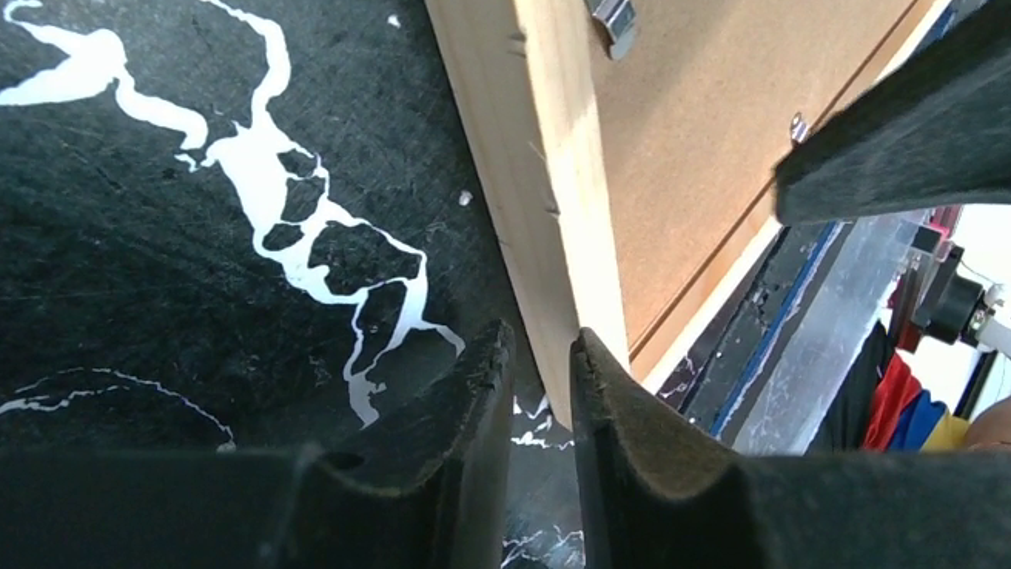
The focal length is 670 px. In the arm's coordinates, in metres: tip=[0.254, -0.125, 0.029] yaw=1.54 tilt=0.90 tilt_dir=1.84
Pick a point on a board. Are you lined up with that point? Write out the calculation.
Board: at (626, 150)
Going straight down, the gripper lands at: (495, 311)
Gap right in the image: about 0.037 m
Gap up in the image: about 0.030 m
Image right, in the arm's axes = (cos(yaw), sin(yaw)) = (cos(1.54), sin(1.54)) = (0.031, 1.000)
Image up, in the arm's axes = (-sin(yaw), cos(yaw)) = (-1.000, 0.031)
Move = gap right * image right + gap up * image up = 0.037 * (0.031, 1.000) + 0.030 * (-1.000, 0.031) = (-0.029, 0.038) m
New position = tip + move = (0.254, -0.125) + (-0.029, 0.038) = (0.225, -0.087) m
Length of the move = sqrt((-0.029)^2 + 0.038^2) = 0.048 m
Lined up (within 0.02 m)? 0.048 >= 0.02, so no
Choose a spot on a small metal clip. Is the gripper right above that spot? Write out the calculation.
Small metal clip: at (607, 0)
Going straight down, the gripper lands at: (495, 311)
Gap right in the image: about 0.023 m
Gap up in the image: about 0.068 m
Image right, in the arm's axes = (cos(yaw), sin(yaw)) = (cos(1.54), sin(1.54)) = (0.031, 1.000)
Image up, in the arm's axes = (-sin(yaw), cos(yaw)) = (-1.000, 0.031)
Move = gap right * image right + gap up * image up = 0.023 * (0.031, 1.000) + 0.068 * (-1.000, 0.031) = (-0.067, 0.025) m
New position = tip + move = (0.254, -0.125) + (-0.067, 0.025) = (0.187, -0.100) m
Length of the move = sqrt((-0.067)^2 + 0.025^2) = 0.072 m
Lined up (within 0.02 m)? 0.072 >= 0.02, so no
